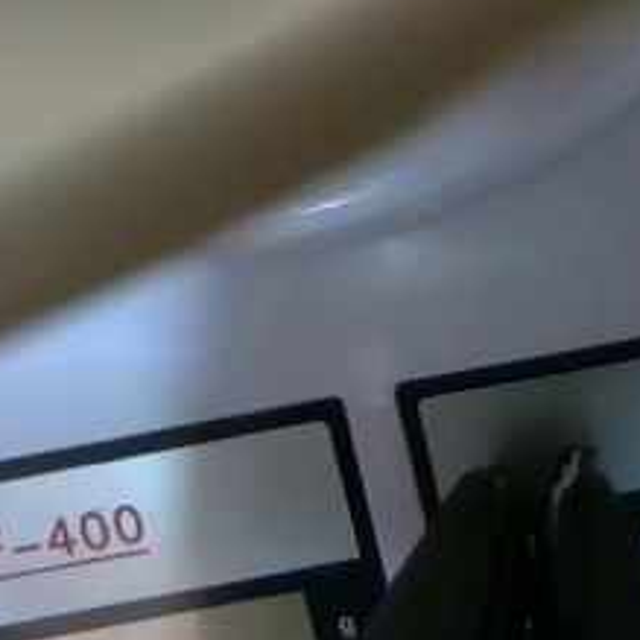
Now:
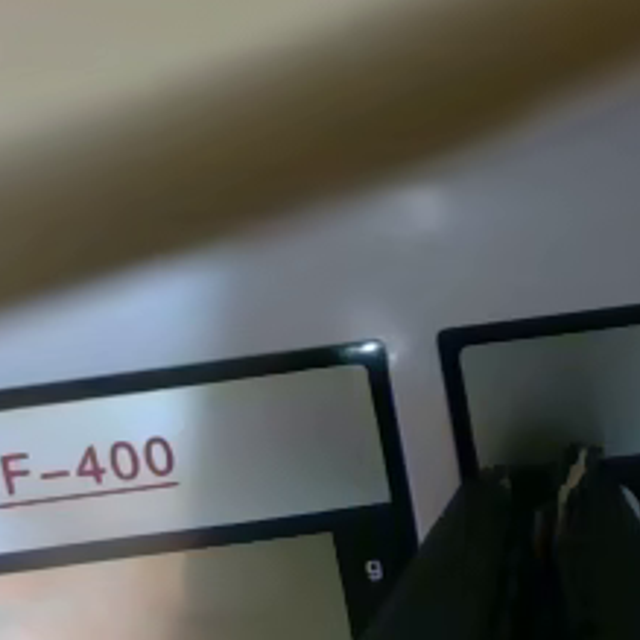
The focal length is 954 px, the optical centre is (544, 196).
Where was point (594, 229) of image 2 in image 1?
[543, 276]
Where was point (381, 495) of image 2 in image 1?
[350, 551]
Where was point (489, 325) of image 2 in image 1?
[447, 376]
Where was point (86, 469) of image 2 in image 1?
[57, 541]
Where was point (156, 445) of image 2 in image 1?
[125, 513]
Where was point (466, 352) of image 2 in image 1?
[424, 403]
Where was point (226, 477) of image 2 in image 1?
[196, 542]
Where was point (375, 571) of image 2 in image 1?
[348, 628]
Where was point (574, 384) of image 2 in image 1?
[532, 430]
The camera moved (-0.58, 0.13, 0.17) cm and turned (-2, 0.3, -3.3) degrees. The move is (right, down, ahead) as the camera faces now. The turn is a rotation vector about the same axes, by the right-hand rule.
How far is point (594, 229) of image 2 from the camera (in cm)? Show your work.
In image 1: (543, 276)
Lens distortion: small
Corrected for the turn = (543, 276) rotated by (2, -0.3, 3.3) degrees = (534, 242)
Disparity in x = 534 − 594 = -60 px
Pixels from centre = 534 − 544 = -10 px
Depth = (focal length × move right − pixels from centre × move ahead) / disparity = (954 × (-0.58) − (-10) × 0.17) / (-60) = (-553.32 − (-1.7)) / (-60) = -551.62 / (-60) = 9.2 cm
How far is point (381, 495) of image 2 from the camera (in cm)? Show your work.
In image 1: (350, 551)
Lens distortion: small
Corrected for the turn = (350, 551) rotated by (2, -0.3, 3.3) degrees = (328, 502)
Disparity in x = 328 − 381 = -53 px
Pixels from centre = 328 − 544 = -216 px
Depth = (focal length × move right − pixels from centre × move ahead) / disparity = (954 × (-0.58) − (-216) × 0.17) / (-53) = (-553.32 − (-36.72)) / (-53) = -516.6 / (-53) = 9.7 cm
